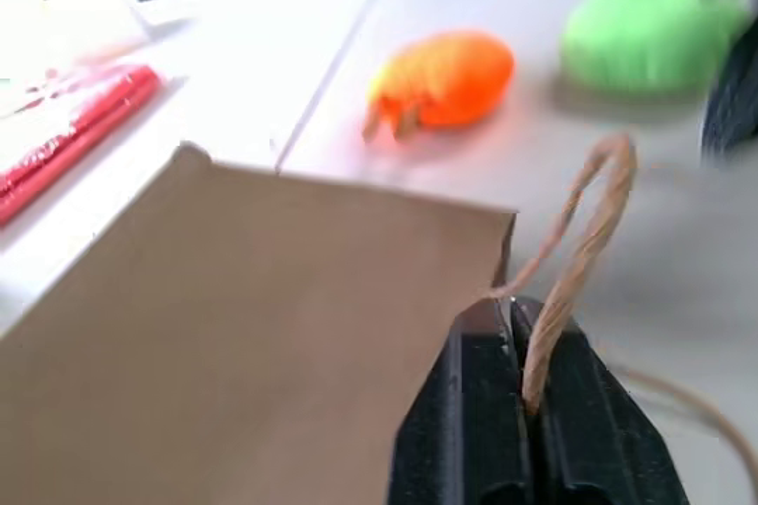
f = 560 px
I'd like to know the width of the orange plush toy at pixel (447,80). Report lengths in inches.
That'd be about 2.0 in.
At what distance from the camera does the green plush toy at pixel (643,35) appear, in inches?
Estimated at 11.2 in.
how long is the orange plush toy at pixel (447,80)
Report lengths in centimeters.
It's 8.3 cm long.
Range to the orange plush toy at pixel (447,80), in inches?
It's about 11.7 in away.
